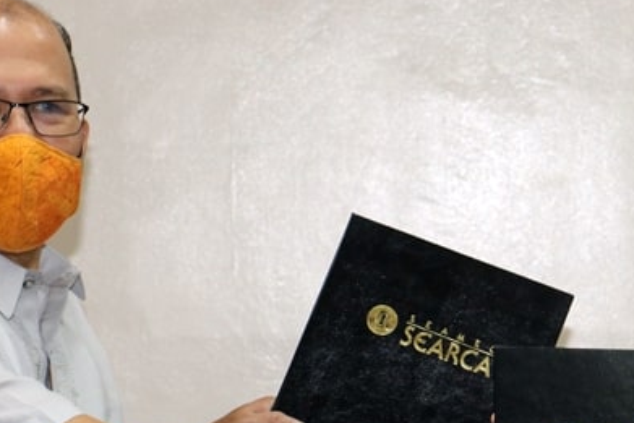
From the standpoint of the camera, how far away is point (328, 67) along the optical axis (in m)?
4.03

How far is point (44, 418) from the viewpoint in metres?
2.06

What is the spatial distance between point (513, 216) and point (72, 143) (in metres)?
1.83

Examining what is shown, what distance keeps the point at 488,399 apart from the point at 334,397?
23 centimetres

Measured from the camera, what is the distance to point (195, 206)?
4049 millimetres

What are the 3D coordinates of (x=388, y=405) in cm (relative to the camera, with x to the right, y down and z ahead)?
(11, 29, 238)

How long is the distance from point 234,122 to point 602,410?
6.79ft

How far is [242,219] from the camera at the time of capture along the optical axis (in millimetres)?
4042

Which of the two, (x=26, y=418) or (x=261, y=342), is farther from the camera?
(x=261, y=342)

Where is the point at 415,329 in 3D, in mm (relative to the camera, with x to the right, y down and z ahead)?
(146, 175, 2364)

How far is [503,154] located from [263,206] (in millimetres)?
613

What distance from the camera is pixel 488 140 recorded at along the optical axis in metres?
4.00

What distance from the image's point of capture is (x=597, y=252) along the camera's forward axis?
3.97 m

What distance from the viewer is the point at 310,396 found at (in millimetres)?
2425

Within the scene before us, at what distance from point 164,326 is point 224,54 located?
69 cm

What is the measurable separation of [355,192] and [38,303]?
5.76 feet

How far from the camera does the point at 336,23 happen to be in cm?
403

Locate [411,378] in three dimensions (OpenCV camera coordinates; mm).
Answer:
(139, 248, 2377)

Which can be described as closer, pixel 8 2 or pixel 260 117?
pixel 8 2

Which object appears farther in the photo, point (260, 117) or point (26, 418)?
point (260, 117)

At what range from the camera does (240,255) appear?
4041mm
